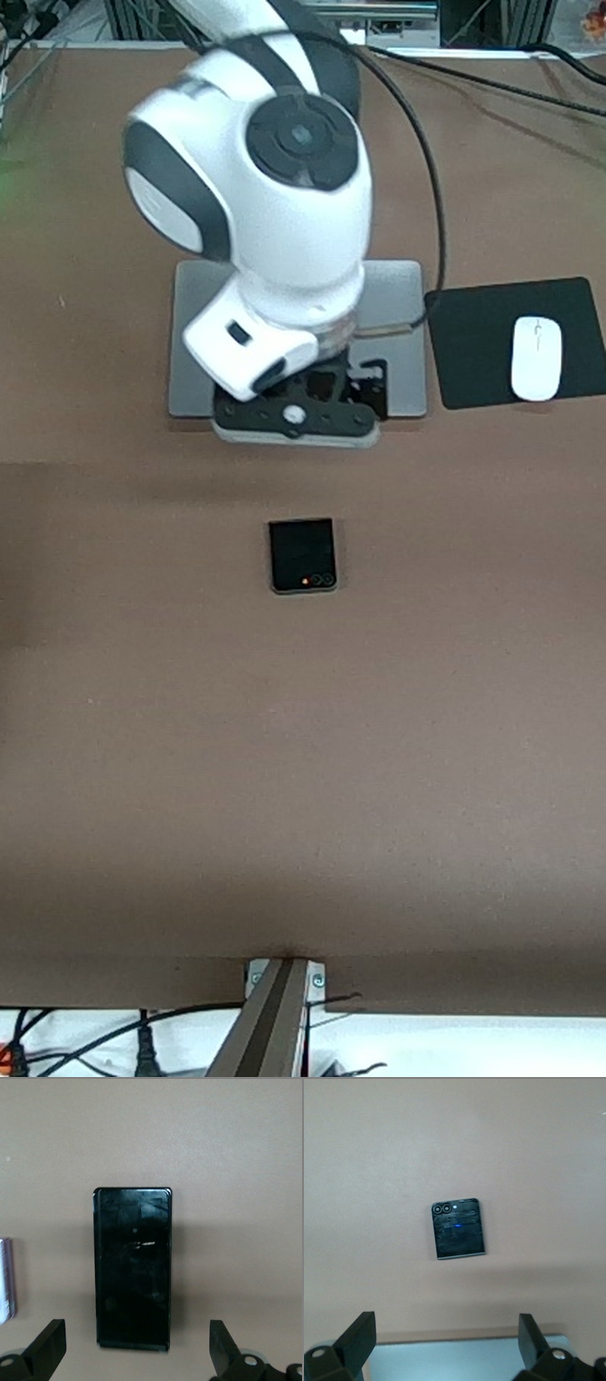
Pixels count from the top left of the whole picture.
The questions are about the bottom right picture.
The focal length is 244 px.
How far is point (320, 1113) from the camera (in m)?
0.353
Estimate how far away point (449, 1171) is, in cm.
35.9
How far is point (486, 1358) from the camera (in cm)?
36.7
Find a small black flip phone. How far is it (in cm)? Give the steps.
Position in the image: (458, 1229)
Edges: (454, 1200), (461, 1257)
Size in pixels = √((461 − 454)² + (1257 − 1200)²) = 57 px
True size ≈ 8.3 cm
Distance = focal length × true size / size in pixels = 244 × 8.3 / 57 = 35.5 cm
